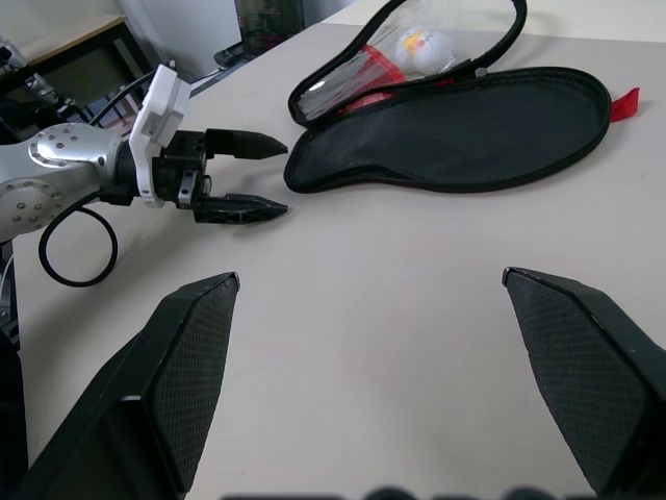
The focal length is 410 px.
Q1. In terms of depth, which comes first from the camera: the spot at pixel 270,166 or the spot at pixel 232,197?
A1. The spot at pixel 232,197, I think.

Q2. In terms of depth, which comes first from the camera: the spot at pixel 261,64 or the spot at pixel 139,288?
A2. The spot at pixel 139,288, I think.

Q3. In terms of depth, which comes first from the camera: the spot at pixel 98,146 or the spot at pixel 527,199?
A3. The spot at pixel 527,199, I think.

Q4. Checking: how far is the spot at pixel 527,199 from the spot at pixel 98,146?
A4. Close to 33.7 cm.

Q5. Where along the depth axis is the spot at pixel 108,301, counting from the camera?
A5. The spot at pixel 108,301 sits about 34.3 cm away.

